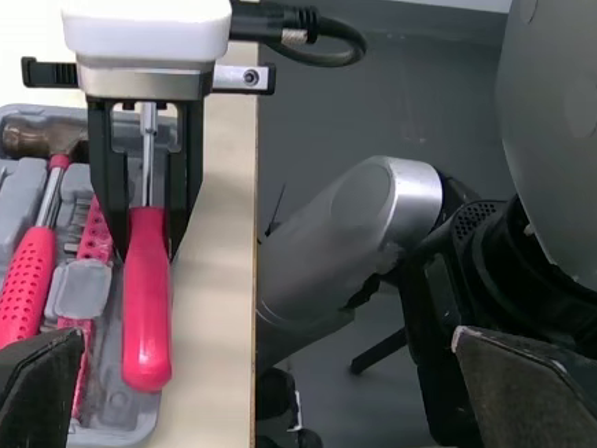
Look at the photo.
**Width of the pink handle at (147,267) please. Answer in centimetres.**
1.8 cm

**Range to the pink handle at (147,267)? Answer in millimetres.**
228 mm

